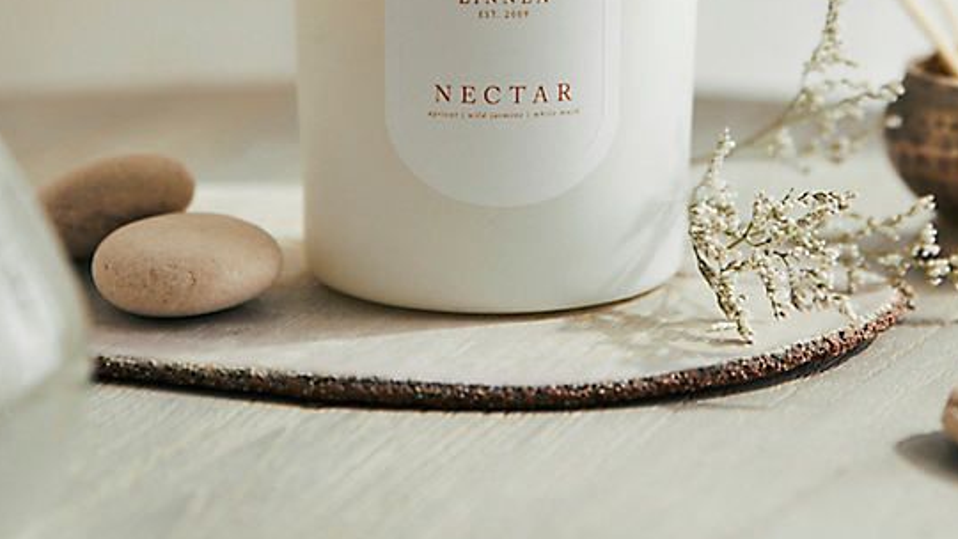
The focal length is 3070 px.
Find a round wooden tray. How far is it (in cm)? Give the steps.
Pixel: (458, 350)
Edge pixels: (96, 328), (884, 328)
Apparent span = 884 − 96 = 788 px
Physical span ≈ 15.5 cm
Depth = focal length × physical span / apparent span = 3070 × 15.5 / 788 = 60.4 cm
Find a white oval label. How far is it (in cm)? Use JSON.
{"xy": [502, 52], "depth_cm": 60.8}
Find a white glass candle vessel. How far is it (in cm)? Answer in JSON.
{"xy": [495, 20], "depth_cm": 60.8}
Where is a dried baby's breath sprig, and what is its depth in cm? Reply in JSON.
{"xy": [816, 250], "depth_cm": 62.6}
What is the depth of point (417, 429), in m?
0.58
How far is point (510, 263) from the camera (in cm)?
61.9
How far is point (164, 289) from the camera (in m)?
0.62
